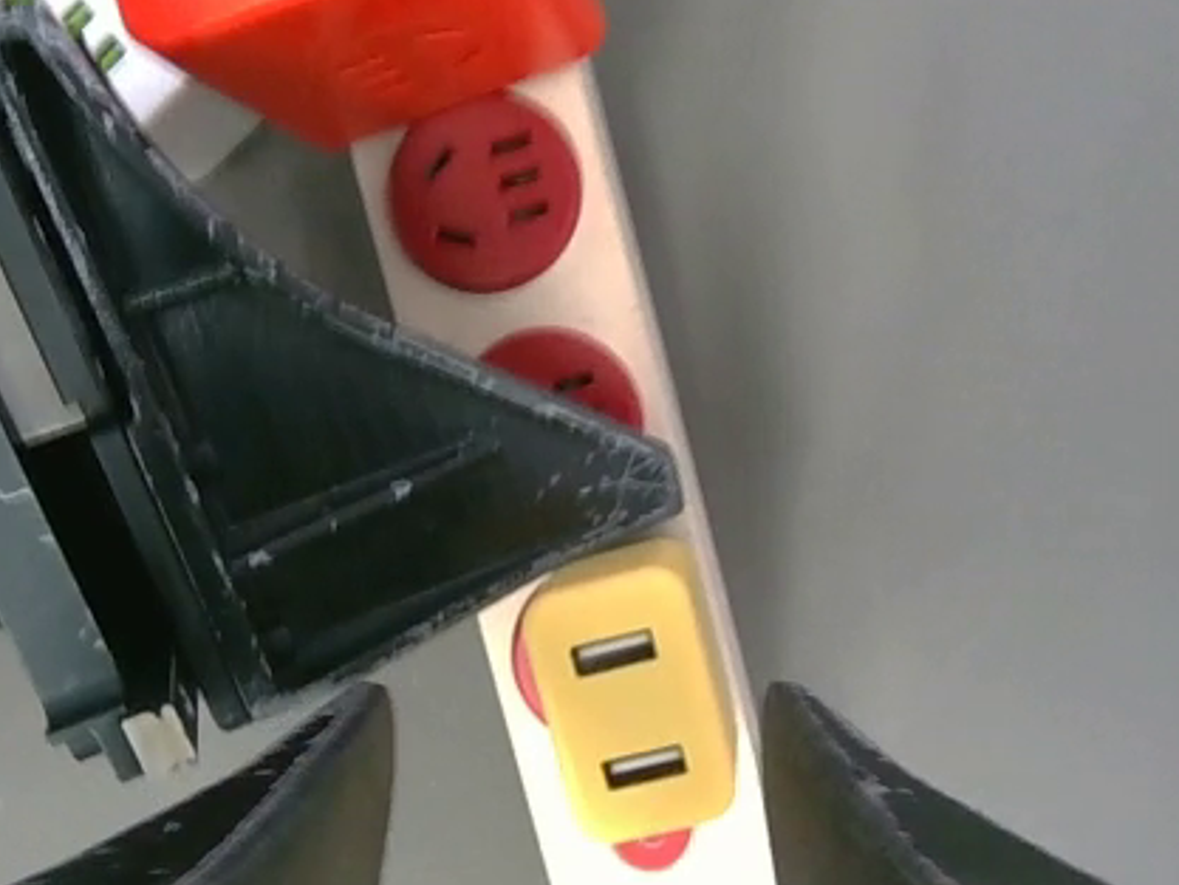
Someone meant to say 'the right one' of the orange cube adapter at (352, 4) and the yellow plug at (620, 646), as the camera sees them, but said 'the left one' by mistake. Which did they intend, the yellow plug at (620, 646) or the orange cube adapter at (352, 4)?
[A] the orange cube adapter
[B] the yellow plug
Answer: B
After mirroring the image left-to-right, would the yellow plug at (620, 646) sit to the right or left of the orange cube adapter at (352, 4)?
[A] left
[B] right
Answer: A
